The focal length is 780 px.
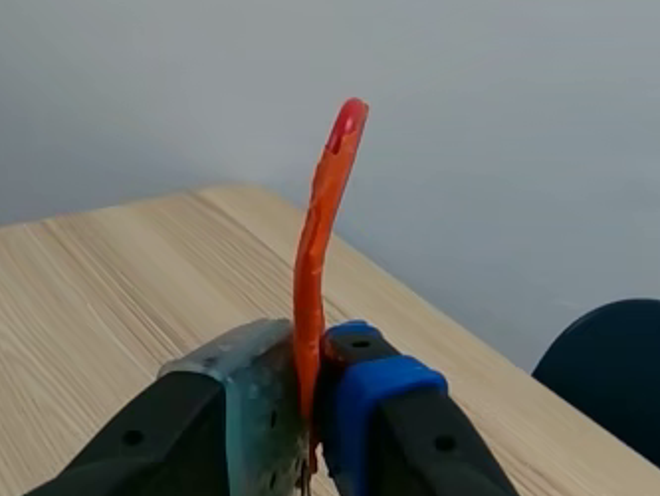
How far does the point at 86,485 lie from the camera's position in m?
0.08

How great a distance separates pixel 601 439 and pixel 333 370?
47.3cm

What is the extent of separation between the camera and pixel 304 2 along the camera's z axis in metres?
0.73

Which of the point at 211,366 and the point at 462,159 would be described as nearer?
the point at 211,366

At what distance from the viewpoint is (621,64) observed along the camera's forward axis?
75.9cm

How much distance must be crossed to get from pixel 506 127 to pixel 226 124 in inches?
10.94

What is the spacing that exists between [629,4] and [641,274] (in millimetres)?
310

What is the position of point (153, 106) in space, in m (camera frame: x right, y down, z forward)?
(-0.167, -0.133, 0.769)

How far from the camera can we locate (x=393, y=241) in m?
0.85

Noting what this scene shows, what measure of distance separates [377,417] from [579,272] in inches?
32.65

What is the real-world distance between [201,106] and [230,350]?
0.68 meters

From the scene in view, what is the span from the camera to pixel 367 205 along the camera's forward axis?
0.83m

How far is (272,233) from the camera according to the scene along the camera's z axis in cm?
73.0

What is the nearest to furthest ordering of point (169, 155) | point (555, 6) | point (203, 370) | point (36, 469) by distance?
point (203, 370) → point (36, 469) → point (555, 6) → point (169, 155)

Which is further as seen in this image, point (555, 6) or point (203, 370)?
point (555, 6)

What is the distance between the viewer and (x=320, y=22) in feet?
2.41

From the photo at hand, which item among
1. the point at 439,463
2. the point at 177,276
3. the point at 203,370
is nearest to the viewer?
the point at 439,463

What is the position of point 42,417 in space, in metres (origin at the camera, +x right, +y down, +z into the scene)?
(-0.179, 0.106, 0.488)

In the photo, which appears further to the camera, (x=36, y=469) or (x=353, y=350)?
(x=36, y=469)

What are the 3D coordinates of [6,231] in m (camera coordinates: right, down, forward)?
(-0.270, -0.013, 0.673)

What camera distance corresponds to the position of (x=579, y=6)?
2.400 ft

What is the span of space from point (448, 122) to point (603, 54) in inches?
6.34

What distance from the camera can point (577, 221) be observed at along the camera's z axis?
84.6 cm
